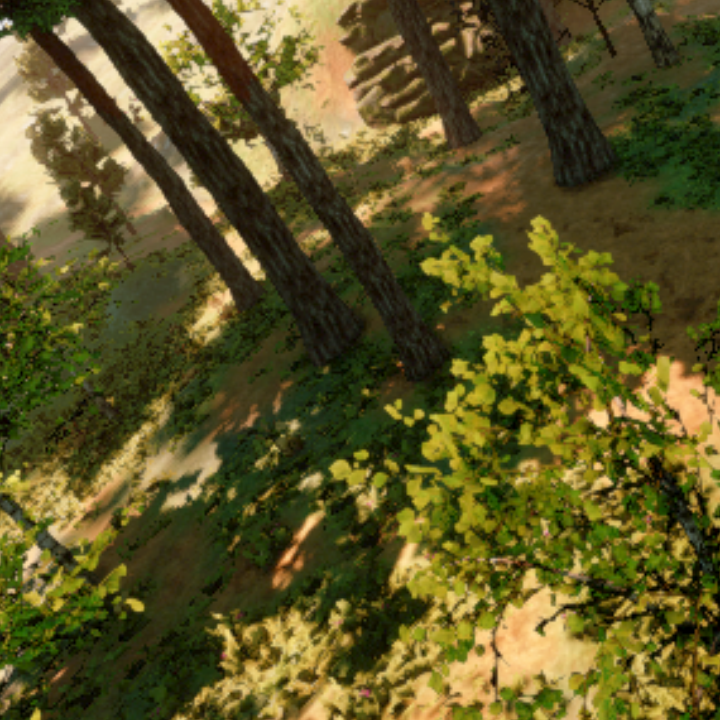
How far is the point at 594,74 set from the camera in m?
25.7

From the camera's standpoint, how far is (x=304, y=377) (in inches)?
717

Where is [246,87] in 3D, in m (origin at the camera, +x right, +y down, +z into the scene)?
(-1.86, -4.57, 13.51)

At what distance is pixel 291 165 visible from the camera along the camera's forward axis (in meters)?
13.9

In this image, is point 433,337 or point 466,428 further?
point 433,337

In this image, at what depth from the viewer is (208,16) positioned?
43.2 ft

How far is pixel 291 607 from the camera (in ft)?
42.0

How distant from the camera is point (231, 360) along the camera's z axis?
69.1 feet

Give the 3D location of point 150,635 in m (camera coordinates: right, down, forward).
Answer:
(-3.17, 4.26, 15.21)

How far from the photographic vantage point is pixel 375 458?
14.2 metres

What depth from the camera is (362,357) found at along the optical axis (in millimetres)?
17412

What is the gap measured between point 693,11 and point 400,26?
1250 cm

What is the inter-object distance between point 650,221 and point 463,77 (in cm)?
2050

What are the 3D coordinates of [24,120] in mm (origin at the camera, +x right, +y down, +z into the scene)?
(-25735, -19393, 67950)

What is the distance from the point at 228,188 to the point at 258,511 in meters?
6.12

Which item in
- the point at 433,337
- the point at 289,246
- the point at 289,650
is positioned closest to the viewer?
the point at 289,650

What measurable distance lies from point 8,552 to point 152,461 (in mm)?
9203

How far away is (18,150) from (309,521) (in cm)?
5803

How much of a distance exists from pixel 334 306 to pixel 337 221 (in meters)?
3.86

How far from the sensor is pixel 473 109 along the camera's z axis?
2970cm

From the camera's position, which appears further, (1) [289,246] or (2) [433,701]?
(1) [289,246]

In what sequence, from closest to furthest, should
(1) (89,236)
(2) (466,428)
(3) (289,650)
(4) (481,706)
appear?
1. (2) (466,428)
2. (4) (481,706)
3. (3) (289,650)
4. (1) (89,236)
